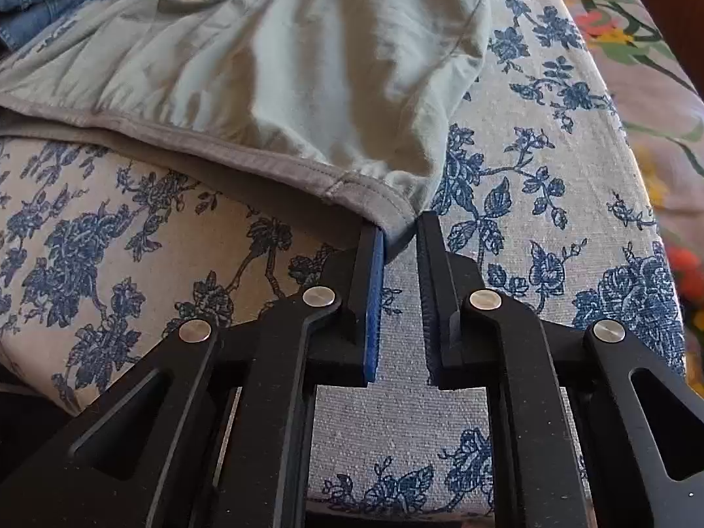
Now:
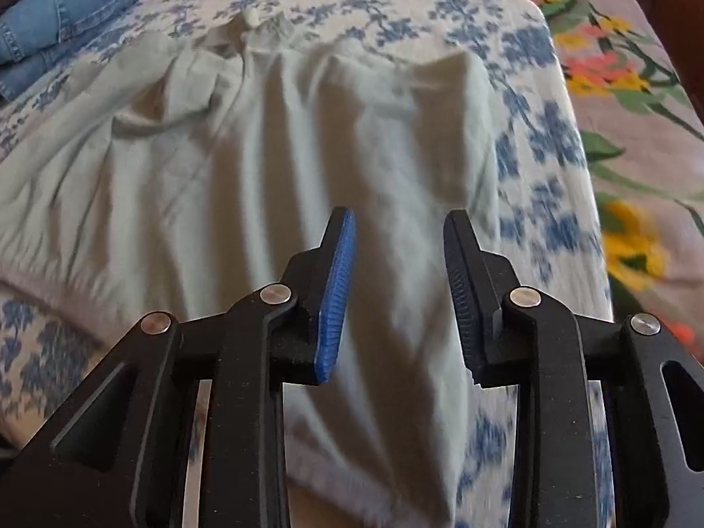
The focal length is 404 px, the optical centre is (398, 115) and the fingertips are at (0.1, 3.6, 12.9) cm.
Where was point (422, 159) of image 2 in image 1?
[435, 12]
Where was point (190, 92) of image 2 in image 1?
out of view
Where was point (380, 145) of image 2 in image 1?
[396, 4]
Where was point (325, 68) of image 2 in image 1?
out of view
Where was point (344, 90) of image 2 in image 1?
out of view
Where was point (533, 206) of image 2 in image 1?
[547, 76]
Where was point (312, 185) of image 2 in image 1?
[332, 37]
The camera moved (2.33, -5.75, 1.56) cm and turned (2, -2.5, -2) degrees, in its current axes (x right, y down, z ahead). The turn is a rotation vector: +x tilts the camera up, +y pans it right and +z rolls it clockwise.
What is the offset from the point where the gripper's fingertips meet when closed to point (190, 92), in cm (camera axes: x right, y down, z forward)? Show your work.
Match in image 1: out of view, so can't triangulate
Depth by eye ≈ 24.6 cm
Right of the camera ≈ -14.0 cm
Down from the camera ≈ -1.5 cm
Offset = (right, down, depth) − fingertips = (-14.0, -1.5, 24.6) − (0.1, 3.6, 12.9) = (-14.1, -5.1, 11.7) cm
Is that point where the fingertips would close? no
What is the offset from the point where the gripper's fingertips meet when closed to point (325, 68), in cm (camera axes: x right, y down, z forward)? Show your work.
Match in image 1: out of view, so can't triangulate
Depth by eye ≈ 27.7 cm
Right of the camera = (x − centre x) × depth ÷ focal length = (325 − 398) × 27.7 ÷ 404 = -5.0 cm
Down from the camera = (y − centre y) × depth ÷ focal length = (68 − 115) × 27.7 ÷ 404 = -3.2 cm
Offset = (right, down, depth) − fingertips = (-5.0, -3.2, 27.7) − (0.1, 3.6, 12.9) = (-5.1, -6.8, 14.8) cm
Is that point where the fingertips would close? no
